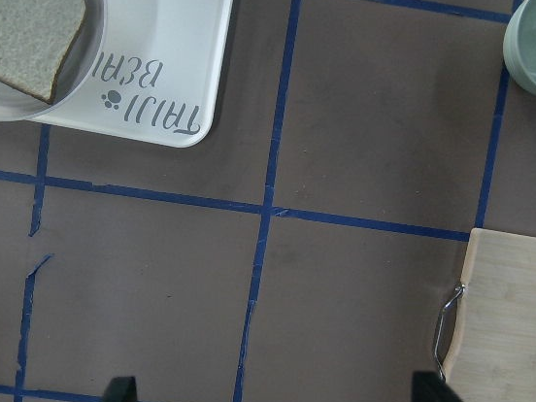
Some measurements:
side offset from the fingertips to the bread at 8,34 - Left: 9 inches.
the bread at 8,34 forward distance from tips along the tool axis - 11 inches.
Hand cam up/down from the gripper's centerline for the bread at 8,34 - Up.
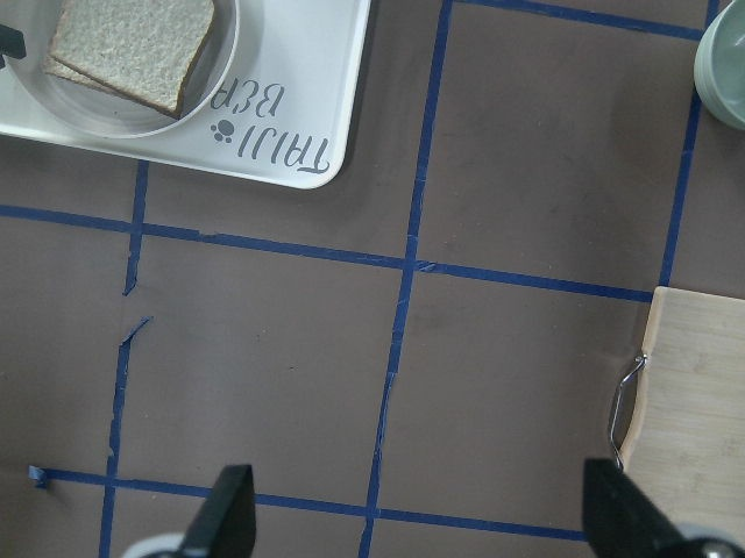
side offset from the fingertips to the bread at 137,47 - Left: 8 inches.
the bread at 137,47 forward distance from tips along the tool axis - 12 inches.
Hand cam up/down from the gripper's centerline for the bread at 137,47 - Up.
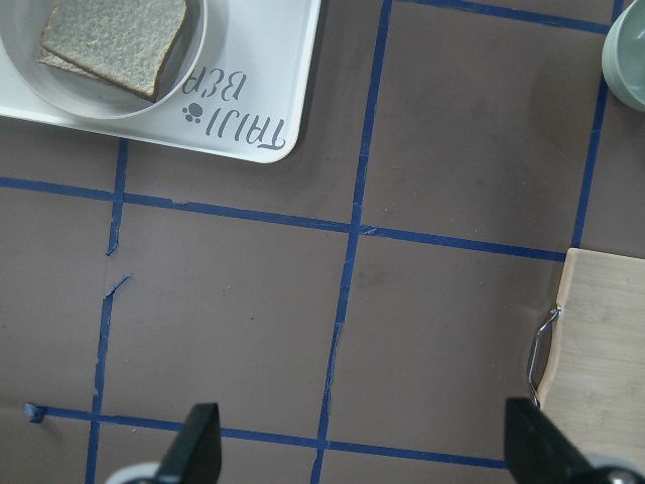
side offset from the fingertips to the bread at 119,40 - Left: 8 inches.
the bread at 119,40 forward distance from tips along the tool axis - 12 inches.
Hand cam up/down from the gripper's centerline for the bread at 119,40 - Up.
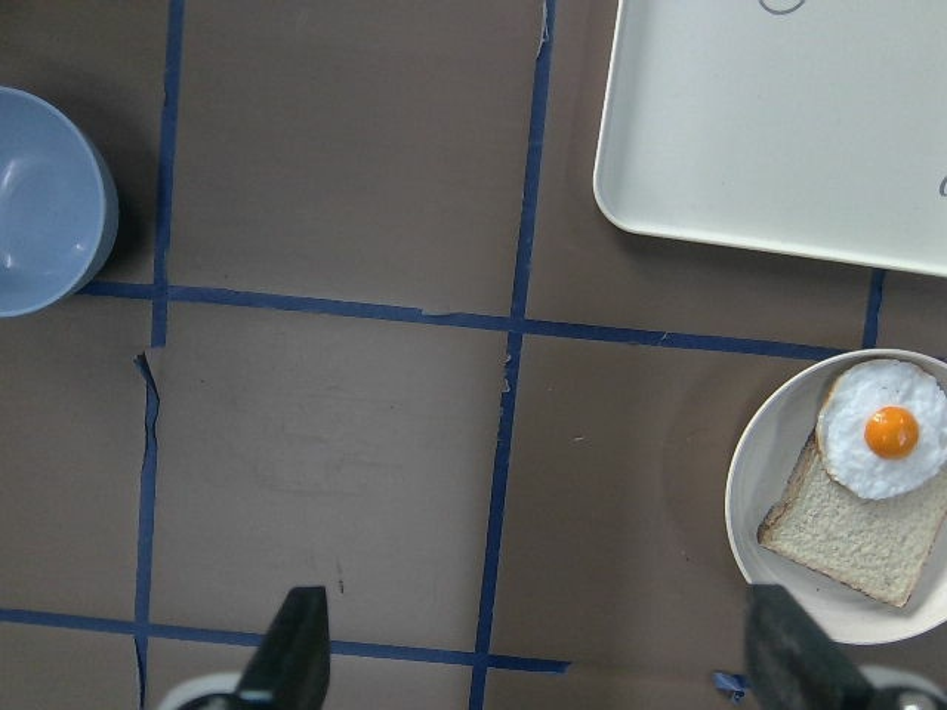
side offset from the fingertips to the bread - Right: 10 inches.
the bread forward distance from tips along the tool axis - 11 inches.
